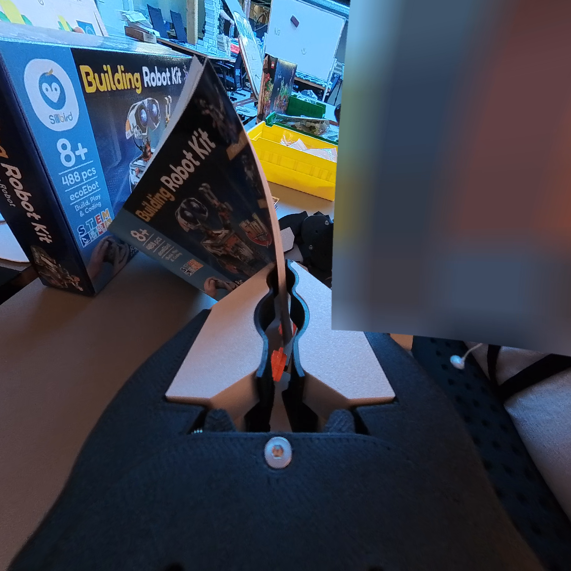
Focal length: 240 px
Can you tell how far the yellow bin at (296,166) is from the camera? 641 millimeters
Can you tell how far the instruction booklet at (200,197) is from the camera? 153 millimeters
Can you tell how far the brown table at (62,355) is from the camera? 233 millimeters
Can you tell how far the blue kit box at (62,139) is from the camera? 198 millimeters
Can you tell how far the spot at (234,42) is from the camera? 4311 millimeters
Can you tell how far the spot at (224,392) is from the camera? 66 millimeters
